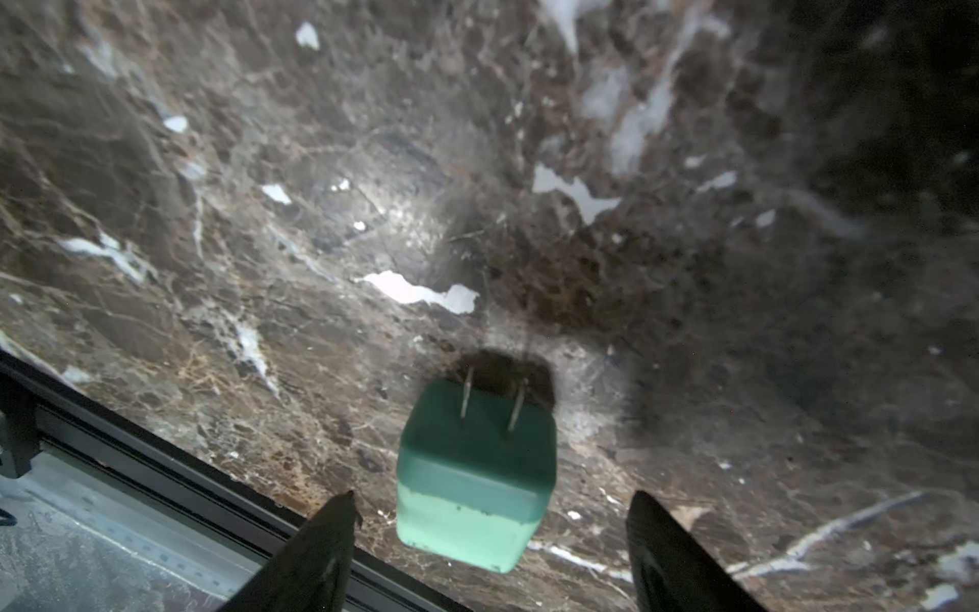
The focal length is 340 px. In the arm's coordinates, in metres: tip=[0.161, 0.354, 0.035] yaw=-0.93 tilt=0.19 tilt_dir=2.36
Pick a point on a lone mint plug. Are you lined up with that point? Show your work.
Lone mint plug: at (477, 455)
Spot straight below the gripper: (486, 506)
Gap right in the image ≈ -0.002 m
Gap up in the image ≈ 0.019 m
Image right, in the arm's axes = (cos(yaw), sin(yaw)) = (cos(-0.93), sin(-0.93)) = (0.598, -0.802)
Image up, in the arm's axes = (-sin(yaw), cos(yaw)) = (0.802, 0.598)
Move = gap right · image right + gap up · image up = -0.002 · (0.598, -0.802) + 0.019 · (0.802, 0.598) = (0.014, 0.013) m
New position = tip + move = (0.161, 0.354) + (0.014, 0.013) = (0.175, 0.367) m
Distance to move = √(0.014² + 0.013²) = 0.019 m
Lined up (within 0.02 m)? 0.019 < 0.02, so yes
